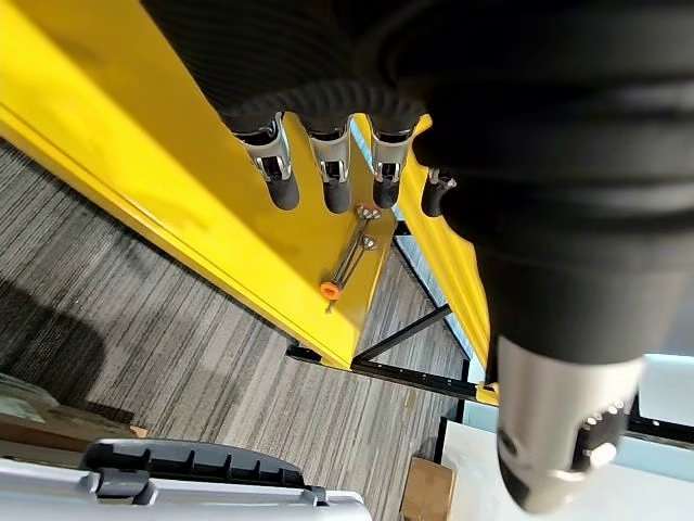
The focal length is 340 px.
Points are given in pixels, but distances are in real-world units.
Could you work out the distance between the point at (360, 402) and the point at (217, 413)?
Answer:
52.6 cm
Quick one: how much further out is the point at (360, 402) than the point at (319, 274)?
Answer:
38.3 cm
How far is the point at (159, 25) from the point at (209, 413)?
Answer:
70.3 cm
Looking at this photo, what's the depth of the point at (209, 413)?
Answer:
65.5 cm
